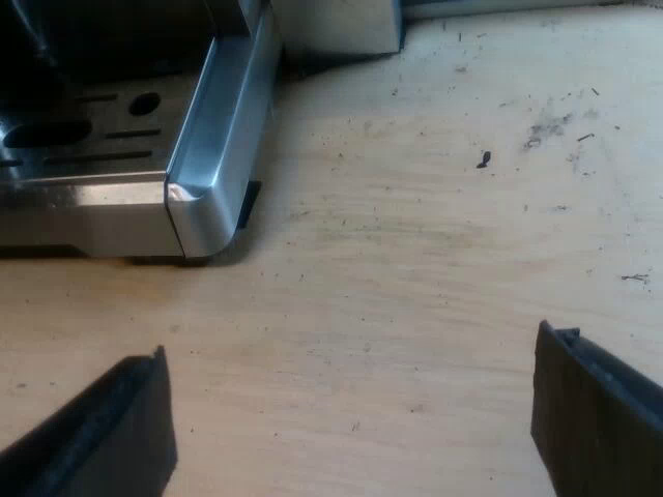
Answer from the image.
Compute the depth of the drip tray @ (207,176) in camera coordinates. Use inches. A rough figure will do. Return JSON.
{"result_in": 13}

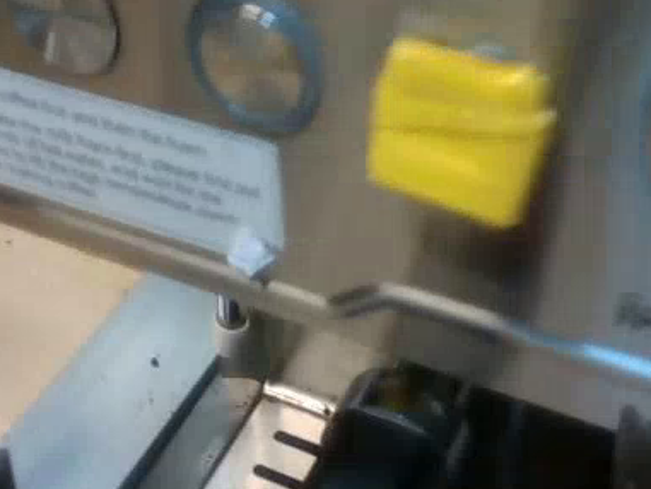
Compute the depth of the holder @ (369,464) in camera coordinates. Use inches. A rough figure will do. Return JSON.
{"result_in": 7}

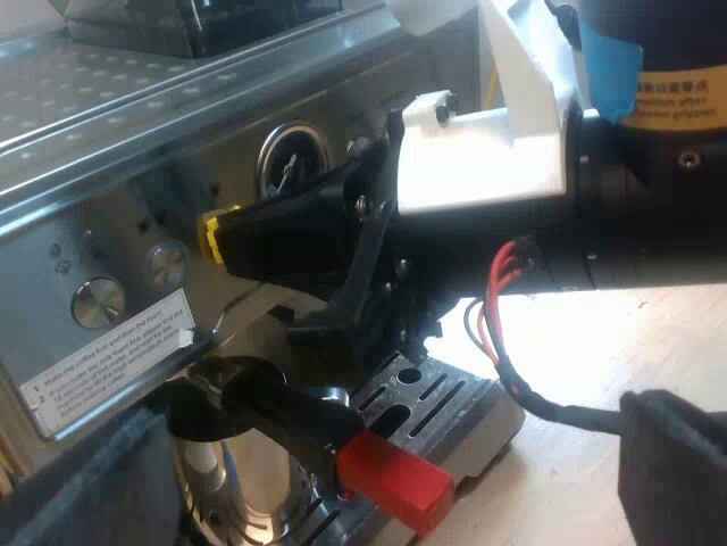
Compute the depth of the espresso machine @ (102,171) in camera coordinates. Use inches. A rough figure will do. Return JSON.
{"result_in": 9}

